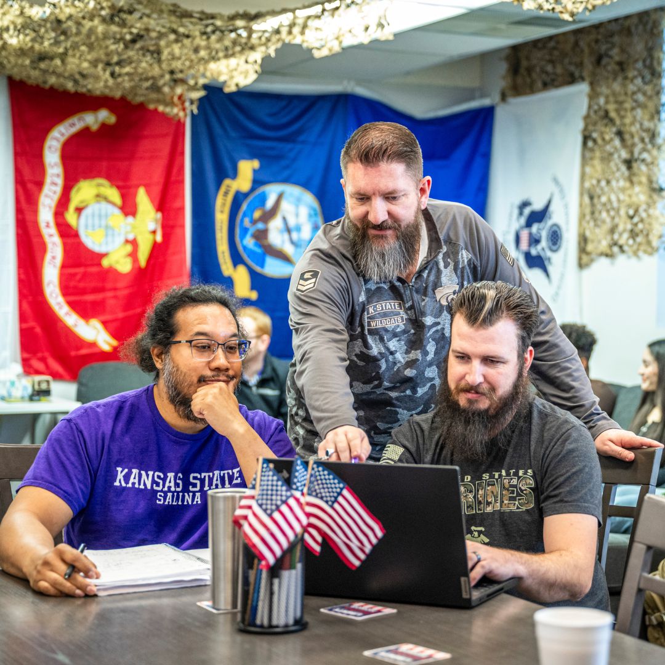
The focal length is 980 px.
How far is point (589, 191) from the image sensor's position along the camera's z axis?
672 centimetres

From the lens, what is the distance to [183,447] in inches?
86.4

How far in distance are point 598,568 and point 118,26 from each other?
3786 millimetres

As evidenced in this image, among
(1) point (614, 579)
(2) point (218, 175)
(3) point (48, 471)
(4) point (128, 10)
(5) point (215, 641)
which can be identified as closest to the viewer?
(5) point (215, 641)

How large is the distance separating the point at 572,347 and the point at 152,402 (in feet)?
3.61

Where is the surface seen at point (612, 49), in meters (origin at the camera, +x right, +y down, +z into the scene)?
(1.85, -1.87, 6.51)

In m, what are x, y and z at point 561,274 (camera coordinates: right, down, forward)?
(1.63, -0.41, 6.97)

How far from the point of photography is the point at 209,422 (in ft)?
7.11

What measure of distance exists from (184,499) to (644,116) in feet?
16.7

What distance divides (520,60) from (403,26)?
203cm

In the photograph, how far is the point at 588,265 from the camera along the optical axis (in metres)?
6.79

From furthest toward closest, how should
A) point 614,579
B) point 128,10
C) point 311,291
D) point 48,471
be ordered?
point 128,10 > point 614,579 > point 311,291 > point 48,471

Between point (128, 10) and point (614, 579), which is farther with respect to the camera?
point (128, 10)

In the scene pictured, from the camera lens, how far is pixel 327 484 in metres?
1.55

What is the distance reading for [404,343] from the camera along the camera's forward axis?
254cm

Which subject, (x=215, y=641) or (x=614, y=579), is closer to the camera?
(x=215, y=641)

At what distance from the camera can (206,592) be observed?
1.69 m

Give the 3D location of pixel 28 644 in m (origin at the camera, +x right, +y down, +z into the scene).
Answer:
(-0.44, 0.45, 1.41)

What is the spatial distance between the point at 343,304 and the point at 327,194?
4.78 m

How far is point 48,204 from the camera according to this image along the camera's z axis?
616 centimetres

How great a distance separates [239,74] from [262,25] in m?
0.38

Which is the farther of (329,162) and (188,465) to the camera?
(329,162)

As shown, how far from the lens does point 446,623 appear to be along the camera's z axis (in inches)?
59.6
